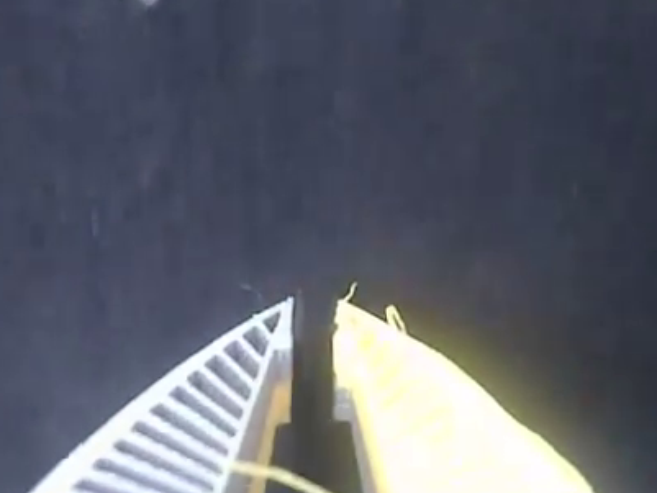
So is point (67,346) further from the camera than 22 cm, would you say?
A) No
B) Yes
A
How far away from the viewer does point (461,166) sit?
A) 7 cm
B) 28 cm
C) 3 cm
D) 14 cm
D
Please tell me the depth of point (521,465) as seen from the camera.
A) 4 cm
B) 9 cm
B
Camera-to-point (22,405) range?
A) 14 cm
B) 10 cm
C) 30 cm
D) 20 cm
A
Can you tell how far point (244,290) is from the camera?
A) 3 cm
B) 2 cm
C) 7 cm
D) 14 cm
D
